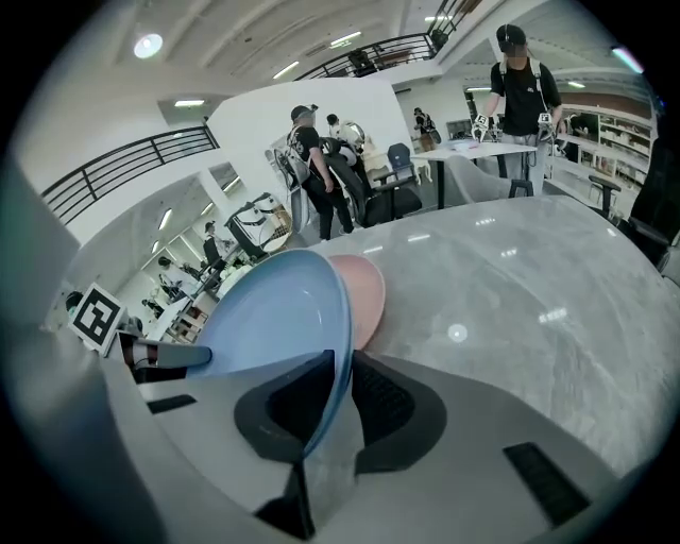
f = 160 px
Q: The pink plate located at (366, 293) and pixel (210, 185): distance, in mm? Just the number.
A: 4289
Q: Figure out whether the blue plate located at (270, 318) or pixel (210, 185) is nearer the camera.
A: blue plate located at (270, 318)
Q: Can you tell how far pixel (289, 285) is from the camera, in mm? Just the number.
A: 189
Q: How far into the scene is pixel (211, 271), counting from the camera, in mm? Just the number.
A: 2105
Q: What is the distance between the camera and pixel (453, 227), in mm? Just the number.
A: 292
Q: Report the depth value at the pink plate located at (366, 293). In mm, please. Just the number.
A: 253
